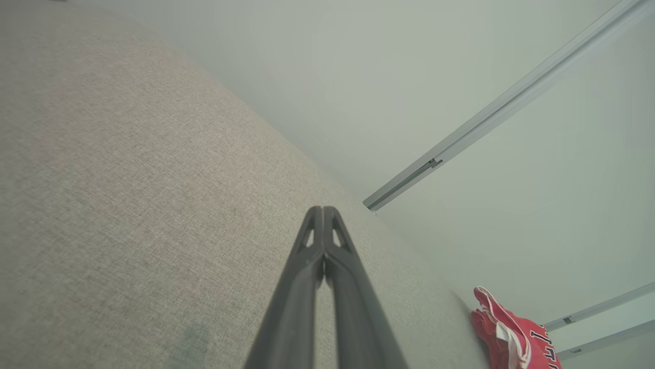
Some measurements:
Question: distance camera the point at [492, 185]
Give it in m. Tell me briefly.
Answer: Somewhere near 0.748 metres.

Question: Of the point at [597, 54] and the point at [538, 270], which is a longer way from the camera? Tell me briefly.
Answer: The point at [538, 270].

Question: Tell me the distance from the camera to the point at [261, 87]. Give it in m. Answer in a sentence.
Answer: I'd say 0.651 metres.

Question: dist the point at [538, 270] to the point at [261, 87]? Give it in m. Tell me briefly.
Answer: About 1.133 metres.

Question: Who's farther from the camera here, the point at [499, 174] or the point at [114, 334]? Answer in a sentence.
Answer: That's the point at [499, 174].

